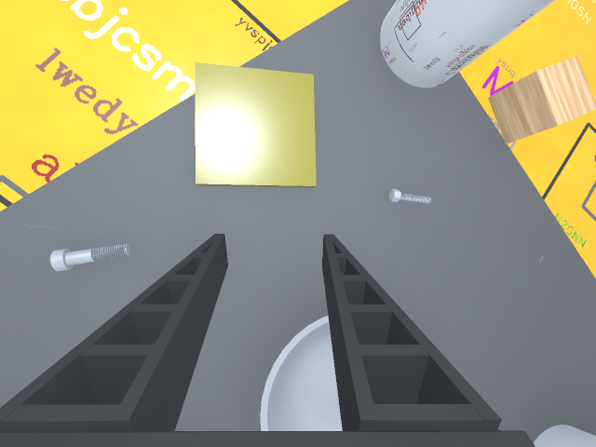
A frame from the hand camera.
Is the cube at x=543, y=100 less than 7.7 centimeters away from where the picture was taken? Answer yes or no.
no

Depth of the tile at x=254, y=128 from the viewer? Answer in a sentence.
Its depth is about 15.9 centimeters.

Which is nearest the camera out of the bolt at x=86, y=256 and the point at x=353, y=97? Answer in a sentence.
That would be the bolt at x=86, y=256.

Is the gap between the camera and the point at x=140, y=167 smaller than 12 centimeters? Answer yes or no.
no

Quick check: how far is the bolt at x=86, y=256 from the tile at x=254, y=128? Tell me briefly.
approx 9.8 centimeters

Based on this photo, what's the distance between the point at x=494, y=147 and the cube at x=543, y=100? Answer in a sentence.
They're about 3.5 centimeters apart.

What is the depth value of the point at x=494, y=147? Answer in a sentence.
The depth is 19.7 centimeters.

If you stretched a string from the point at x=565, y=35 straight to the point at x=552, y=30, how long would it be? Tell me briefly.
Around 1.2 centimeters, point to point.

